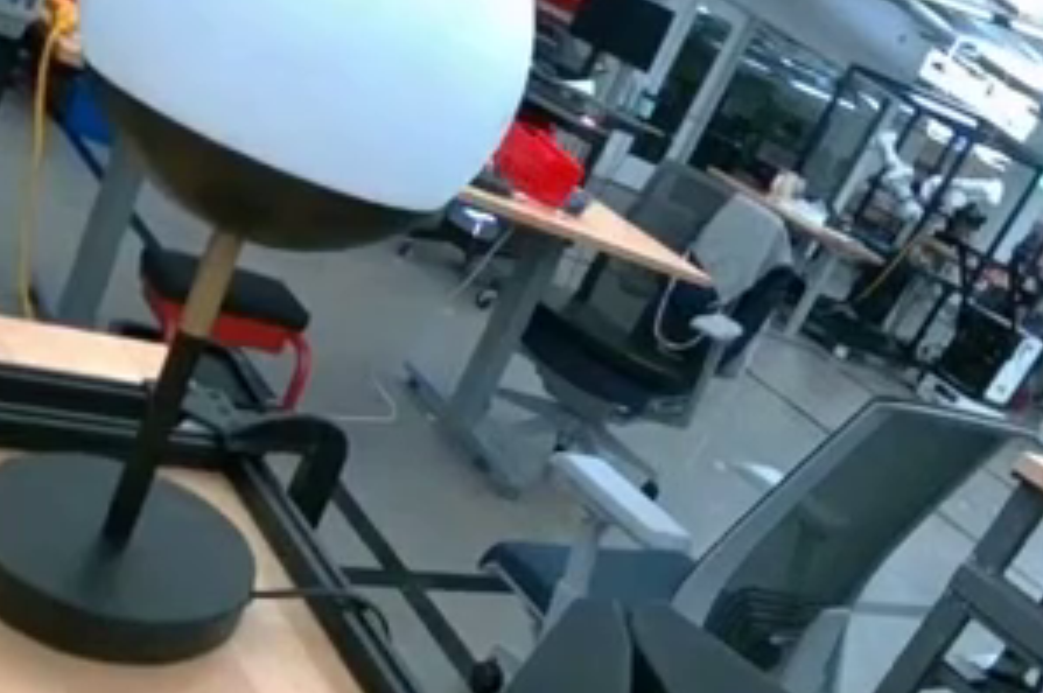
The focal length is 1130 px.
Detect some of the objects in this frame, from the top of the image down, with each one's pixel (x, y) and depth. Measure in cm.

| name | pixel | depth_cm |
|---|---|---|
| red plastic bin | [530, 159] | 290.9 |
| red stool | [260, 313] | 259.9 |
| gray mesh office chair | [600, 362] | 330.3 |

